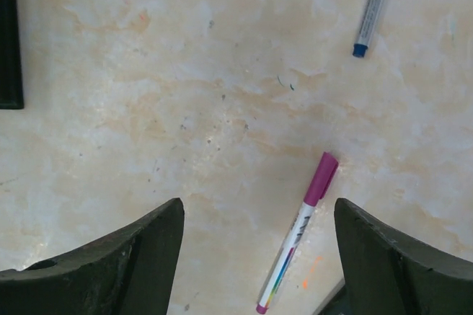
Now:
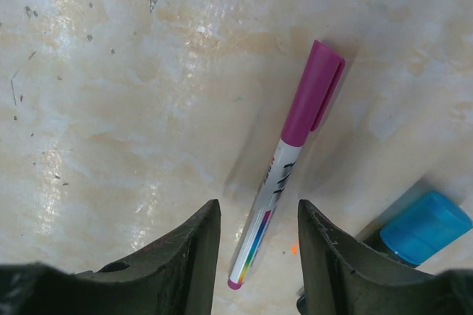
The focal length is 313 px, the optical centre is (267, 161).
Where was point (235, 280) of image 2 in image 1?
[263, 305]
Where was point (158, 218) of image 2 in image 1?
[216, 254]
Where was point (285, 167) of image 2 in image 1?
[305, 218]
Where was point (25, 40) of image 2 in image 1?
[173, 139]
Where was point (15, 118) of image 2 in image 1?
[149, 180]
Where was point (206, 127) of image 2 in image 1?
[260, 194]
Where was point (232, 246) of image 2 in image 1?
[263, 279]
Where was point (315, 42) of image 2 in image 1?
[324, 152]
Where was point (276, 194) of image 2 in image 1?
[298, 236]
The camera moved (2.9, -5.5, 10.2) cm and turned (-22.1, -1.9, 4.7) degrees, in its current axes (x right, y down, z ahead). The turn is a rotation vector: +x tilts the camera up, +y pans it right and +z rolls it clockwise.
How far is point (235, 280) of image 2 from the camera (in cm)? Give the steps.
Match in image 1: (263, 305)
Lens distortion: small
Corrected for the turn = (263, 305) rotated by (22.1, 1.9, -4.7) degrees = (279, 175)
Parallax in y = 175 - 280 = -105 px
Pixels from centre = 175 - 161 = 14 px
Depth = (focal length * move down - pixels from centre * move ahead) / parallax = (313 * (-5.5) - 14 * 10.2) / (-105) = (-1721.5 - 142.8) / (-105) = -1864.3 / (-105) = 17.8 cm
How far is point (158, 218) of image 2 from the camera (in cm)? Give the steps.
Match in image 1: (216, 254)
Lens distortion: small
Corrected for the turn = (216, 254) rotated by (22.1, 1.9, -4.7) degrees = (231, 134)
Parallax in y = 134 - 218 = -84 px
Pixels from centre = 134 - 161 = -27 px
Depth = (focal length * move down - pixels from centre * move ahead) / parallax = (313 * (-5.5) - (-27) * 10.2) / (-84) = (-1721.5 - (-275.4)) / (-84) = -1446.1 / (-84) = 17.2 cm
